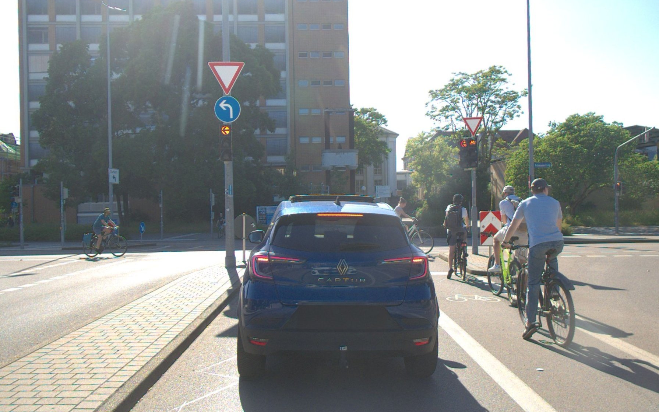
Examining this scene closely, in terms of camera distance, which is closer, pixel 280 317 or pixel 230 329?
pixel 280 317

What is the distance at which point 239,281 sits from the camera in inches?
441

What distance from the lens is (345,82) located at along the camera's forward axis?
3142 inches

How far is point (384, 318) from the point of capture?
16.1 feet

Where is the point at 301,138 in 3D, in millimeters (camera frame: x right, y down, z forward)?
(-3737, -8657, 79620)

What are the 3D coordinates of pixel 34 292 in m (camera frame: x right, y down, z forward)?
(-5.61, 1.57, 11.37)

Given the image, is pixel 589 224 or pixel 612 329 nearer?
pixel 612 329

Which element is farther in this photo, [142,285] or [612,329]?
[142,285]

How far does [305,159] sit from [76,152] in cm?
3221

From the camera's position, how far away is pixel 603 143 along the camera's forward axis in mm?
41472

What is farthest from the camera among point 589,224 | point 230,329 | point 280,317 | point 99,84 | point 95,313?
point 99,84

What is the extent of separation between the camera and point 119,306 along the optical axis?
9.20 m

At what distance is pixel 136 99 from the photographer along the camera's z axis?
161ft

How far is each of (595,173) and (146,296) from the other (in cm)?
3860

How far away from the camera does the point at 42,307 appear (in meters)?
9.40

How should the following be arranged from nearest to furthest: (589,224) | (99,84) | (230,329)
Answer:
1. (230,329)
2. (589,224)
3. (99,84)

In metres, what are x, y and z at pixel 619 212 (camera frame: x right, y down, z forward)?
(22.70, 0.48, 46.28)

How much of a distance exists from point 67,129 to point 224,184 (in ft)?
44.8

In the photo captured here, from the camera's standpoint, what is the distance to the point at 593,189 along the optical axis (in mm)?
46641

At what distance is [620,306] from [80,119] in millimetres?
49257

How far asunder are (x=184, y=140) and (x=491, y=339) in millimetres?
49641

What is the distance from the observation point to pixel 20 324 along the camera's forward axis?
8039mm

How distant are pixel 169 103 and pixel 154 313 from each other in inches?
1776
